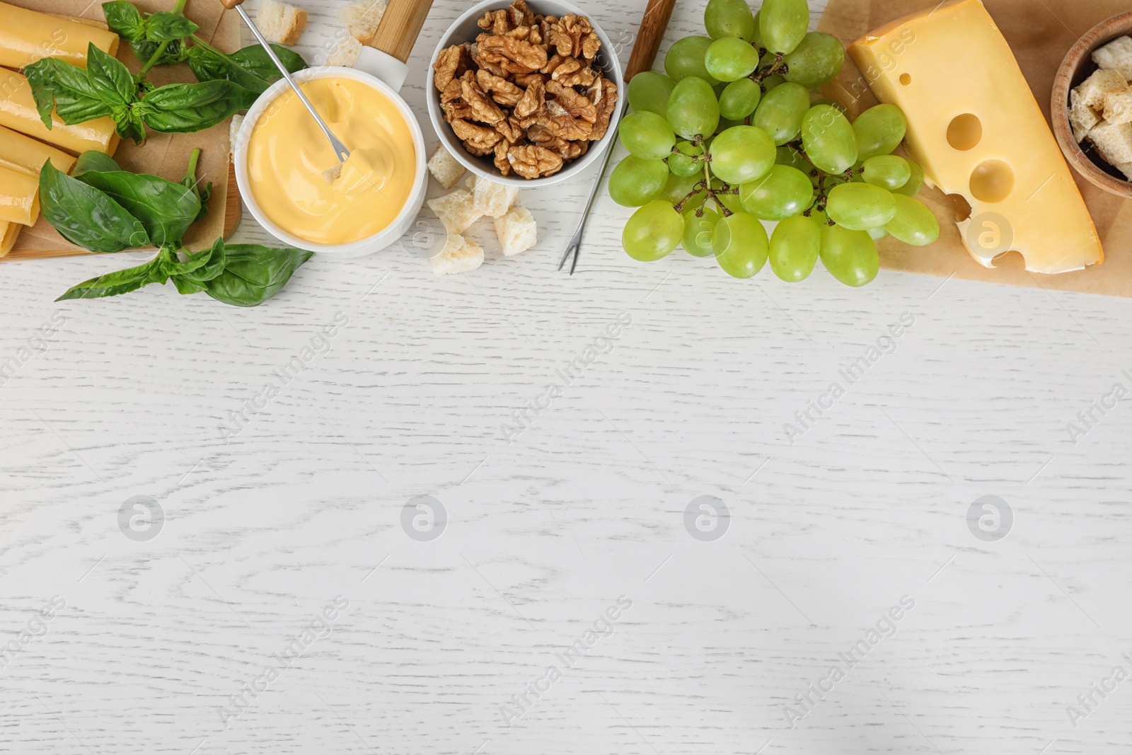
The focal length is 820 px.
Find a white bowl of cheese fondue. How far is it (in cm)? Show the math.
Position in the image: (308, 153)
Endpoints: (245, 119), (419, 207)
Size in the image = sqrt((419 - 245)^2 + (207 - 119)^2) = 195 px
Physical size: about 7.9 cm
Distance from the camera = focal length * physical size / size in the image = 820 * 7.9 / 195 = 33.2 cm
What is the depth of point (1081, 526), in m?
0.38
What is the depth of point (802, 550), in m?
0.38
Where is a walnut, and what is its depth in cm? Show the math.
Position in the image: (512, 53)
Endpoints: (477, 43), (546, 64)
Size in the image = sqrt((546 - 477)^2 + (64 - 43)^2) = 72 px
Physical size: about 2.8 cm
Distance from the camera = focal length * physical size / size in the image = 820 * 2.8 / 72 = 31.9 cm
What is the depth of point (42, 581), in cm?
38.7
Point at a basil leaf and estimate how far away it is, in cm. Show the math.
Position in the image: (150, 202)
Endpoints: (86, 171), (192, 223)
Size in the image = sqrt((192 - 86)^2 + (223 - 171)^2) = 118 px
Physical size: about 5.0 cm
Distance from the camera = focal length * physical size / size in the image = 820 * 5.0 / 118 = 34.7 cm
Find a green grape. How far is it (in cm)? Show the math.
Position in the image: (778, 194)
Endpoints: (743, 202), (813, 186)
Size in the image = sqrt((813 - 743)^2 + (202 - 186)^2) = 72 px
Physical size: about 2.9 cm
Distance from the camera = focal length * physical size / size in the image = 820 * 2.9 / 72 = 33.0 cm
